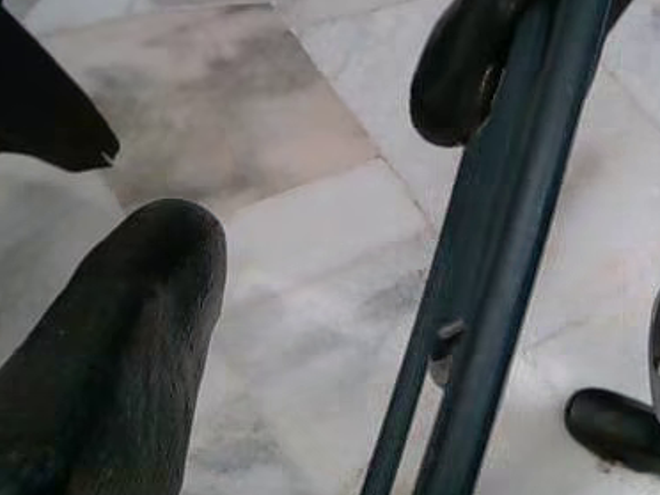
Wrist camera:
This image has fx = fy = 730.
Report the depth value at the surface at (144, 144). roughly 92.4 cm
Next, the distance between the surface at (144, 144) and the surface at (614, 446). roughly 65.3 cm
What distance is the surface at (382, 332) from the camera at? roughly 79.7 cm
